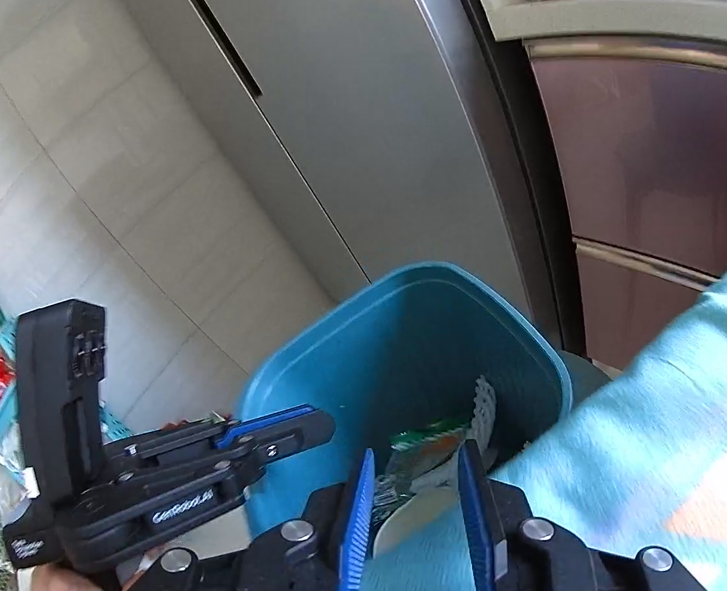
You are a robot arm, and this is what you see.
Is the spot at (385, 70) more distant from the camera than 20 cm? Yes
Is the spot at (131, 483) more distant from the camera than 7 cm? Yes
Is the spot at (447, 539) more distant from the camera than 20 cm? No
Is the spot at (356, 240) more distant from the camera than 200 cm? No
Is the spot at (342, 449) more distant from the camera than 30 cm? Yes
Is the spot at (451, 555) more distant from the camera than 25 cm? No
